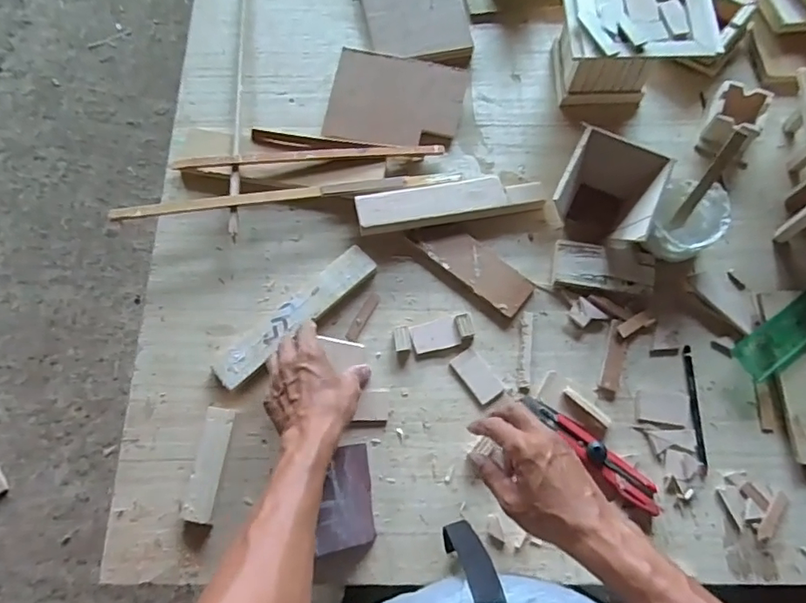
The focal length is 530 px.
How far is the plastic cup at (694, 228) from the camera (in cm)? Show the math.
Edge pixels: (652, 220), (731, 220)
Physical size across the view ~ 9.4 cm
Size in the image = 731 - 652 = 79 px
Depth = focal length * physical size / size in the image = 530 * 9.4 / 79 = 63.1 cm
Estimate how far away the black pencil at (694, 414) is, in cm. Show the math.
Edge pixels: (685, 345), (703, 469)
Physical size across the view ~ 14.0 cm
Size in the image = sqrt((703 - 685)**2 + (469 - 345)**2) = 125 px
Depth = focal length * physical size / size in the image = 530 * 14.0 / 125 = 59.4 cm
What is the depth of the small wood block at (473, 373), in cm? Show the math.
Edge pixels: (459, 353), (495, 399)
Physical size across the view ~ 6.6 cm
Size in the image = sqrt((495 - 459)**2 + (399 - 353)**2) = 58 px
Depth = focal length * physical size / size in the image = 530 * 6.6 / 58 = 60.3 cm
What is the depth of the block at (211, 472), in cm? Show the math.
Edge pixels: (220, 408), (193, 523)
Physical size across the view ~ 12.6 cm
Size in the image = sqrt((220 - 193)**2 + (523 - 408)**2) = 118 px
Depth = focal length * physical size / size in the image = 530 * 12.6 / 118 = 56.6 cm
